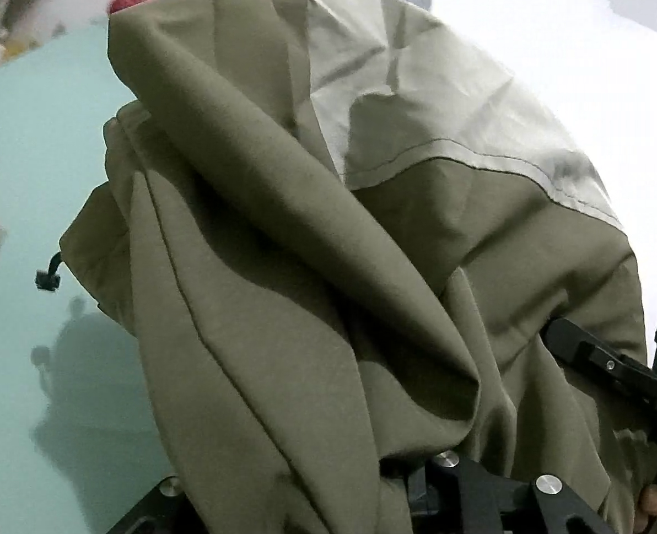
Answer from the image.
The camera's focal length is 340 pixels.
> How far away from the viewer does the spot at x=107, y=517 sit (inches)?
Roughly 5.0 inches from the viewpoint.
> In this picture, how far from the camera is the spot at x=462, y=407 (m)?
Its depth is about 0.084 metres.
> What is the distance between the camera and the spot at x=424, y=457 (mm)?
Around 74 millimetres.
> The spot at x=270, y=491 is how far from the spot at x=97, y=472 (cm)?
Around 18.1 centimetres, point to point.
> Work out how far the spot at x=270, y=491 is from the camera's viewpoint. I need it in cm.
The depth is 5.4 centimetres.
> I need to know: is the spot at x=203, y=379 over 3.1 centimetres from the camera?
yes
